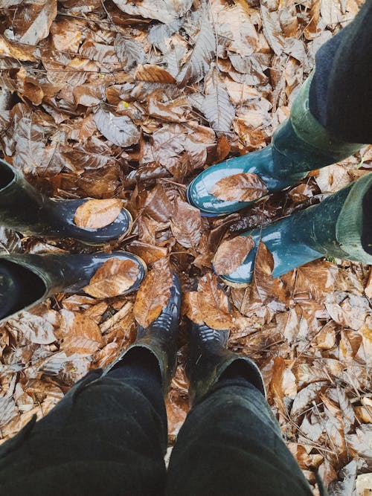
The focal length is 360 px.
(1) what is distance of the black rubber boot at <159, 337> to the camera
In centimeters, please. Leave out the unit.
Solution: 69
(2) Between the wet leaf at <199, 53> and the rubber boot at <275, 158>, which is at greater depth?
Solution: wet leaf
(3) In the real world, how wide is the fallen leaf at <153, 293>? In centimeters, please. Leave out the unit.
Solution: 6
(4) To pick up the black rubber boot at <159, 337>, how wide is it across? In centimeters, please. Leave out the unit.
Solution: 8
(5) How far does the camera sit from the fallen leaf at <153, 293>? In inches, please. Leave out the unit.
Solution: 30
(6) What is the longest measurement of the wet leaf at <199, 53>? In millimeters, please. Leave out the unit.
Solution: 167
